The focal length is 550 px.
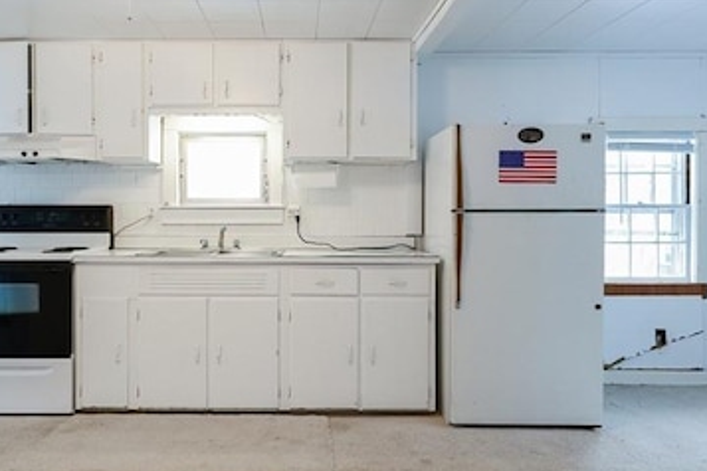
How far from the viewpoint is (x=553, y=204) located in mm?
3322

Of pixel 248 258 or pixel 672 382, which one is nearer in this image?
pixel 248 258

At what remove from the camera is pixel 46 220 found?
369cm

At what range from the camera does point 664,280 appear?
14.3 feet

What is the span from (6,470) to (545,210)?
3.19 m

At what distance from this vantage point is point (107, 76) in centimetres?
352

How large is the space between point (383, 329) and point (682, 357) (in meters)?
2.43

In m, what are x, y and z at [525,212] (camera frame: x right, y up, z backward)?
(0.99, 0.14, -3.32)

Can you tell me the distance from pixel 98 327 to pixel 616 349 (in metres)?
3.68

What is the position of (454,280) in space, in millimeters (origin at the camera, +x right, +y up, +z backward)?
(572, -254, -3289)

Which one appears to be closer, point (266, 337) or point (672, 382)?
point (266, 337)

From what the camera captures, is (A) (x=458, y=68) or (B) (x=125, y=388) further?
(A) (x=458, y=68)

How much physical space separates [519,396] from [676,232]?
81.3 inches

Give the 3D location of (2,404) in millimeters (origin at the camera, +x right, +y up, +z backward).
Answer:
(-2156, -1035, -3182)

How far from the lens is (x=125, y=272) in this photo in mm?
3295

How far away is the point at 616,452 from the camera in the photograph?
10.3 ft

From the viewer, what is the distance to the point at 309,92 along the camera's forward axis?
12.0 feet

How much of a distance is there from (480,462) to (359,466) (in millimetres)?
627

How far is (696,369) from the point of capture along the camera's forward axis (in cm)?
437

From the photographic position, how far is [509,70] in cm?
418

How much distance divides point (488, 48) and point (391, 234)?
1.54 meters
